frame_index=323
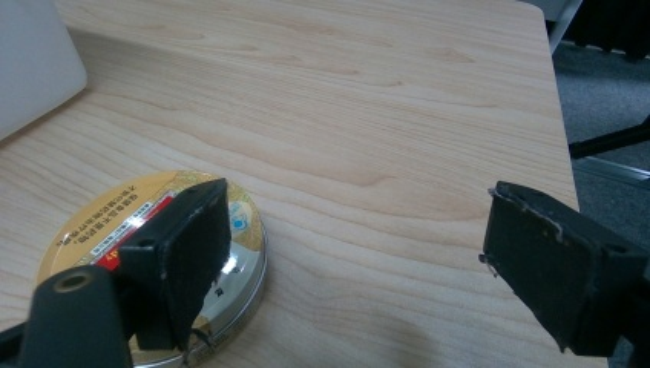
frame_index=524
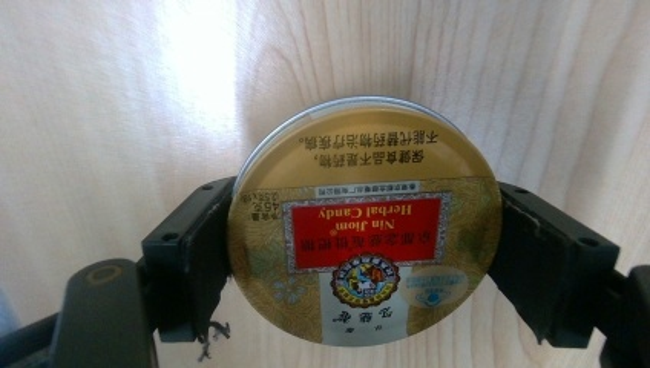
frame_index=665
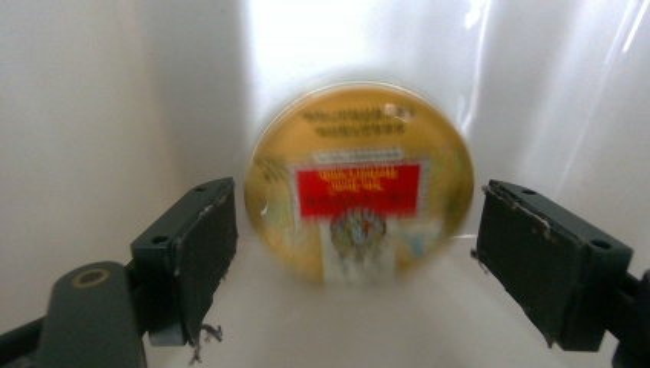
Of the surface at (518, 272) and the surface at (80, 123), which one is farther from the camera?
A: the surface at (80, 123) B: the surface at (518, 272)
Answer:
A: the surface at (80, 123)
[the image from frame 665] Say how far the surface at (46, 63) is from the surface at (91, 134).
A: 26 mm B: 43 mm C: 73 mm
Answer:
A: 26 mm
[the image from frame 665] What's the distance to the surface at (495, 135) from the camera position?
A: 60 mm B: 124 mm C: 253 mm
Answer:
B: 124 mm
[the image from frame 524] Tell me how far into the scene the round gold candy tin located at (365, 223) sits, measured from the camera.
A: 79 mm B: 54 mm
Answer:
A: 79 mm
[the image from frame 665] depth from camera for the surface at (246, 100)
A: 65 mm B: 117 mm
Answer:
B: 117 mm
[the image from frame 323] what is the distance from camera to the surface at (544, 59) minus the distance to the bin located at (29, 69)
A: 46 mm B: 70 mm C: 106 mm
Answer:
C: 106 mm
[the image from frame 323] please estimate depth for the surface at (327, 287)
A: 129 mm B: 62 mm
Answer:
A: 129 mm
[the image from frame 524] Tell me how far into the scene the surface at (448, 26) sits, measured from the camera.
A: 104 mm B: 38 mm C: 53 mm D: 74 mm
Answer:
A: 104 mm
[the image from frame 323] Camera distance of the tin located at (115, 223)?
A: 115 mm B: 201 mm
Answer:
A: 115 mm
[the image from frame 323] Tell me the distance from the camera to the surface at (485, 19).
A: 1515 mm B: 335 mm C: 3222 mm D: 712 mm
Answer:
B: 335 mm
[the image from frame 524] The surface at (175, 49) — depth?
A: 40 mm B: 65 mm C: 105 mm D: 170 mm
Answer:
C: 105 mm
